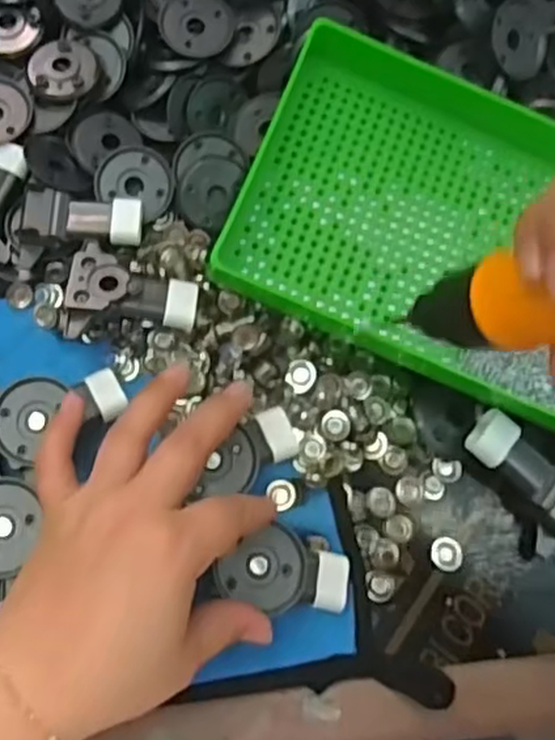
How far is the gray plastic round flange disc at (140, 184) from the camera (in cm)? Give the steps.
Opposite edges: (93, 184), (174, 184)
Real size ≈ 4.5 cm
Size in pixels = 174 − 93 = 81 px
Focal length ≈ 750 px
Distance = focal length × real size / size in pixels = 750 × 4.5 / 81 = 41.7 cm
